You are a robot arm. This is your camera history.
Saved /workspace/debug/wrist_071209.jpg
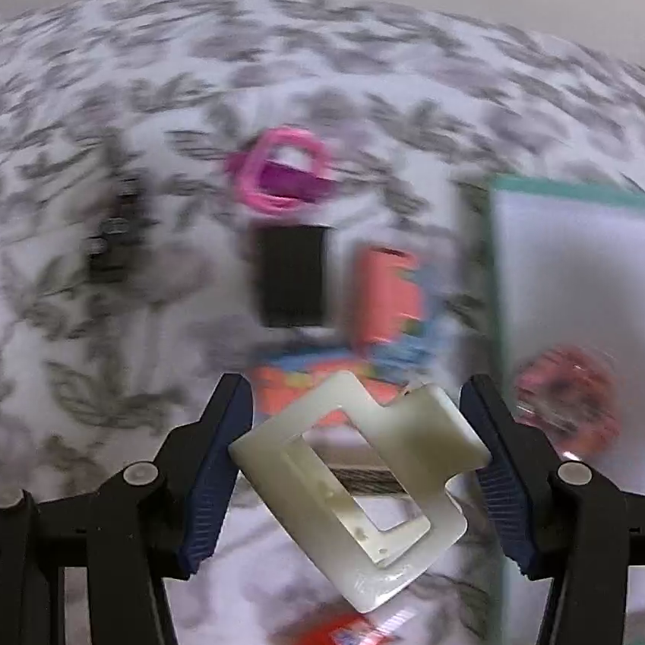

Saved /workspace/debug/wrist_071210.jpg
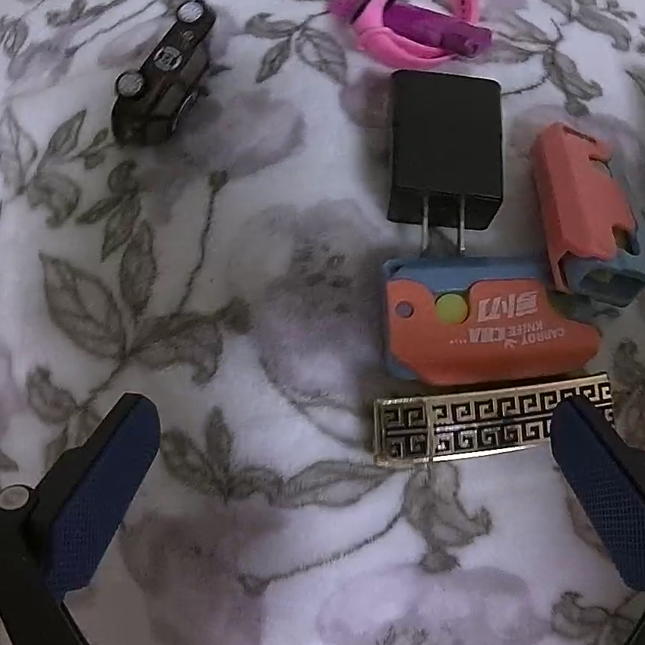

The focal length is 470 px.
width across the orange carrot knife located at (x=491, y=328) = 41 mm.
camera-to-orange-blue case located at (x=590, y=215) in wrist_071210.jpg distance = 133 mm.
